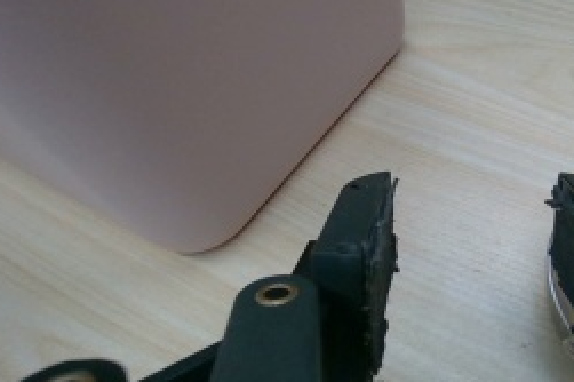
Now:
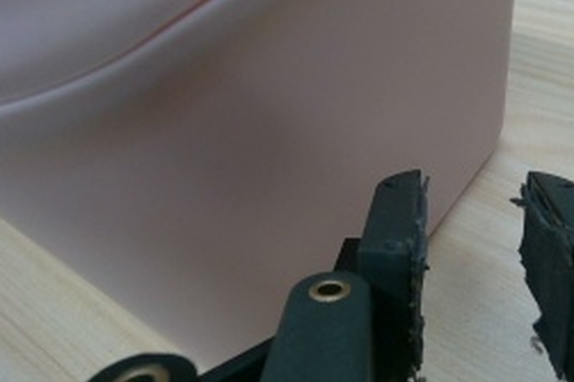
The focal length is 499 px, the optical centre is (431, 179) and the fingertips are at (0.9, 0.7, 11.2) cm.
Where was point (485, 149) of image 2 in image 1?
[388, 51]
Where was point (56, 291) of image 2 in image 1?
out of view
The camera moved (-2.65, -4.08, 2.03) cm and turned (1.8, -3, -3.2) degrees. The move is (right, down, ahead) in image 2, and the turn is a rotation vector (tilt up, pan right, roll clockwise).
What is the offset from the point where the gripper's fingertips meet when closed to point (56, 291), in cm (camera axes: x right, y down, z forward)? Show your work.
Same point in image 1: out of view, so can't triangulate
Depth ≈ 18.6 cm
Right of the camera ≈ -14.2 cm
Down from the camera ≈ 4.2 cm
From the fingertips = (right, down, depth) − fingertips = (-14.2, 4.2, 18.6) − (0.9, 0.7, 11.2) = (-15.1, 3.5, 7.4) cm
Would the fingertips close on that exact spot? no
